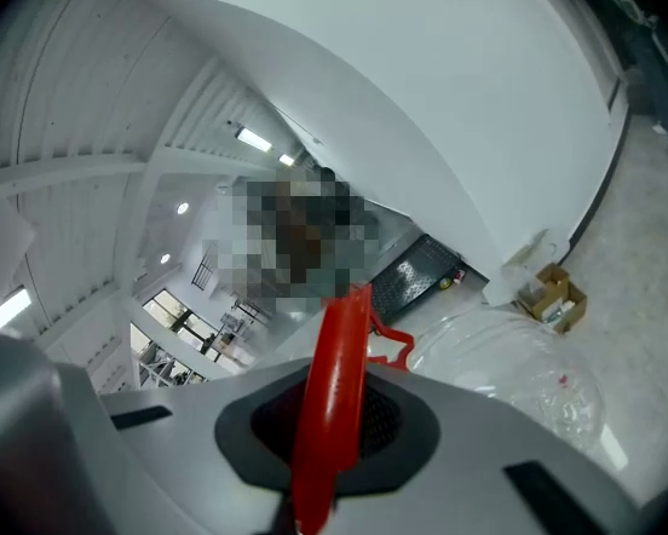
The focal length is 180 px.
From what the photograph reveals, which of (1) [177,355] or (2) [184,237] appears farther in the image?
(2) [184,237]

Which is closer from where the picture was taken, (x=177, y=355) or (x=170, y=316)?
(x=177, y=355)

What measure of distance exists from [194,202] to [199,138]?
233.78 inches

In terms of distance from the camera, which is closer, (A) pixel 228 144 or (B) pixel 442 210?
(B) pixel 442 210

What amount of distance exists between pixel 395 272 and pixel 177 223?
8.50m

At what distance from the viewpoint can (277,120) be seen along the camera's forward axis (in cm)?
309.8

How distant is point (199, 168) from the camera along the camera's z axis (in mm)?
2063

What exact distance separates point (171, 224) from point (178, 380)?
620.2 cm

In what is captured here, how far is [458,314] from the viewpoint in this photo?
3.361ft

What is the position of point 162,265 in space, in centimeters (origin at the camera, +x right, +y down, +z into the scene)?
(-807.1, -11.8, 680.7)

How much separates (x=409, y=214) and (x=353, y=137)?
2.797 ft

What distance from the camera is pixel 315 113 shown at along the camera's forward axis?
113.0 centimetres

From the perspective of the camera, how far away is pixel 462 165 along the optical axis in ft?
1.59

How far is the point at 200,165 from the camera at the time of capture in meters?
2.08

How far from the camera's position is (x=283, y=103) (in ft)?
4.96

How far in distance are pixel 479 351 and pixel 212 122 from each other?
3572 millimetres

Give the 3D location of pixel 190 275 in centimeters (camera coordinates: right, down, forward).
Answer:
(-767.7, 39.7, 836.7)

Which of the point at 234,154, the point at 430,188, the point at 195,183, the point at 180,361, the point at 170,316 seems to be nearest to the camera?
the point at 430,188

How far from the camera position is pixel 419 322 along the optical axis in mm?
1239

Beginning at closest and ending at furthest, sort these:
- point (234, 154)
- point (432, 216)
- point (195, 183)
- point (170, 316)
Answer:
1. point (432, 216)
2. point (234, 154)
3. point (195, 183)
4. point (170, 316)

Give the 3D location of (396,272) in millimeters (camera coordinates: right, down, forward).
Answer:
(551, 48, 1575)

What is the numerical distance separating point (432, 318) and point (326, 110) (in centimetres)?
152.8

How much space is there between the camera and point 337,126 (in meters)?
1.07
